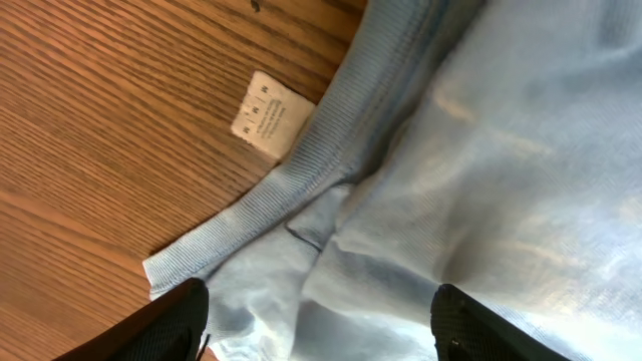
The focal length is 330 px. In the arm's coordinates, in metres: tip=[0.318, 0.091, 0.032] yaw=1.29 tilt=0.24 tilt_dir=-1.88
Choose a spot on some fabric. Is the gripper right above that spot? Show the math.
Fabric: at (457, 181)
Where the gripper would land: (341, 231)
Gap right in the picture ≈ 0.037 m
Gap up in the picture ≈ 0.025 m
Picture right, in the arm's axes = (cos(yaw), sin(yaw)) = (cos(1.29), sin(1.29)) = (0.277, 0.961)
Picture up, in the arm's axes = (-sin(yaw), cos(yaw)) = (-0.961, 0.277)
Move = gap right × picture right + gap up × picture up = 0.037 × (0.277, 0.961) + 0.025 × (-0.961, 0.277) = (-0.014, 0.042) m
New position = tip + move = (0.318, 0.091) + (-0.014, 0.042) = (0.304, 0.133) m
Length of the move = √((-0.014)² + 0.042²) = 0.044 m
Lined up (within 0.02 m)? 0.044 ≥ 0.02, so no
